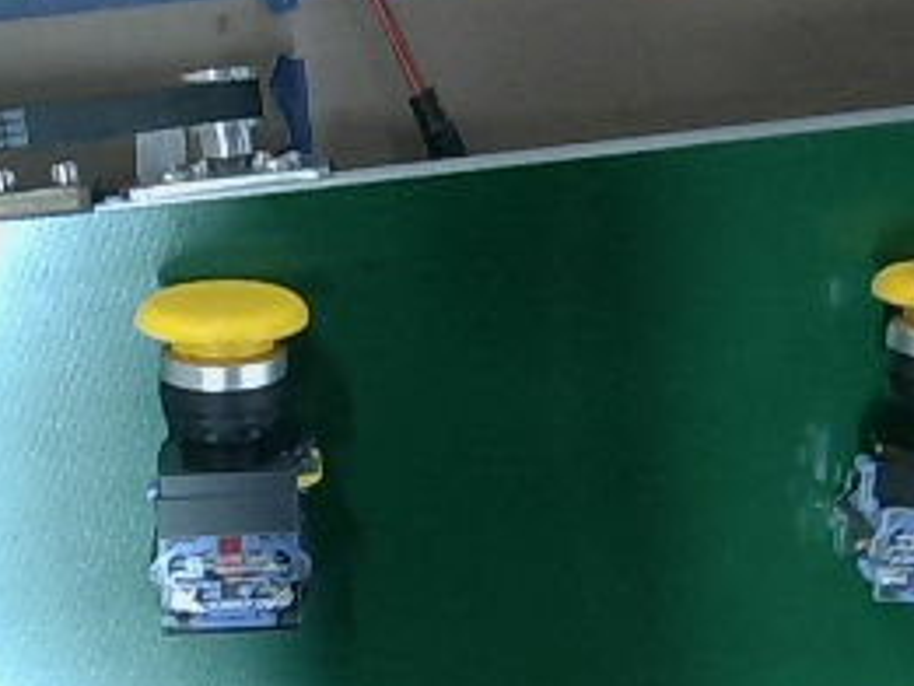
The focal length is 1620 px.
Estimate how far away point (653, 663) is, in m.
0.409
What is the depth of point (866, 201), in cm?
38.3
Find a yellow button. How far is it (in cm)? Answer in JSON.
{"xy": [229, 320], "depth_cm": 36.2}
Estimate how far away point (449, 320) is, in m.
0.384
